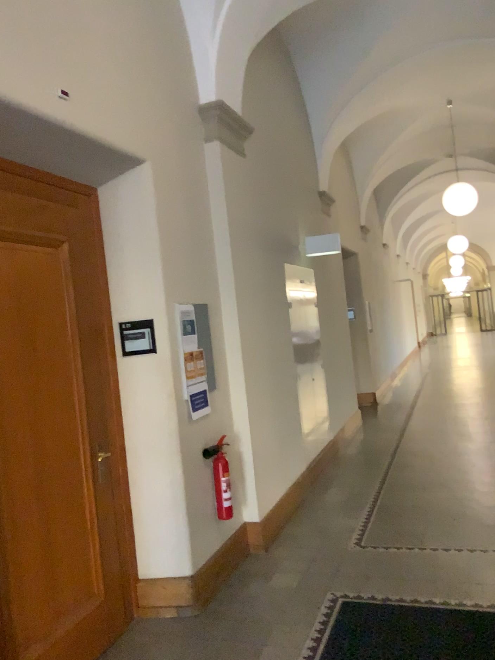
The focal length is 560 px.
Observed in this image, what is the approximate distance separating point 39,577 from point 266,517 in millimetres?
1984

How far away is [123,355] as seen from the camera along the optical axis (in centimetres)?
332

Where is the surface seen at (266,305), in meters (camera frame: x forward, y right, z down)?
(4.71, 0.16, -0.21)

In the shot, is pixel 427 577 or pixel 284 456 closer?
pixel 427 577

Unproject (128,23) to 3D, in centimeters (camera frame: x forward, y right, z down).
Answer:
(319, -68, -177)

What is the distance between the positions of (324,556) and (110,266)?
2396 millimetres

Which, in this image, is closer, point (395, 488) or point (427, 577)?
point (427, 577)

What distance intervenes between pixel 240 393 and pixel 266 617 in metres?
1.53

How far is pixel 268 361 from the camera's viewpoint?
4643 mm

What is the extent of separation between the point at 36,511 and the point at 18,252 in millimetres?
1220

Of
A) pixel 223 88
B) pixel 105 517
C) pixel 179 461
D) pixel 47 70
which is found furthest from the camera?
pixel 223 88

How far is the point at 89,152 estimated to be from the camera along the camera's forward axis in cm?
288

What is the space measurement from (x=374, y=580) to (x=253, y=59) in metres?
4.23

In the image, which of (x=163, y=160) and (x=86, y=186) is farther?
(x=163, y=160)

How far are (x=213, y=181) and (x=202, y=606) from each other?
281 centimetres

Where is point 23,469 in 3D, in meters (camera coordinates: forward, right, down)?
(2.55, -1.02, 0.64)

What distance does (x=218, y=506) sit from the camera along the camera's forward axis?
3.64 meters

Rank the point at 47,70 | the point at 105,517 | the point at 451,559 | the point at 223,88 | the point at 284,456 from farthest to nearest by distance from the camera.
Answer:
the point at 284,456, the point at 223,88, the point at 451,559, the point at 105,517, the point at 47,70

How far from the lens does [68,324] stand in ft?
9.64

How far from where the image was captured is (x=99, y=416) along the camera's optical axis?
315 centimetres

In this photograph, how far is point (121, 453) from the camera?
3333 mm

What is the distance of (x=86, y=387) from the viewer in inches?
121

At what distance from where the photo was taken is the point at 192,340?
3552 millimetres
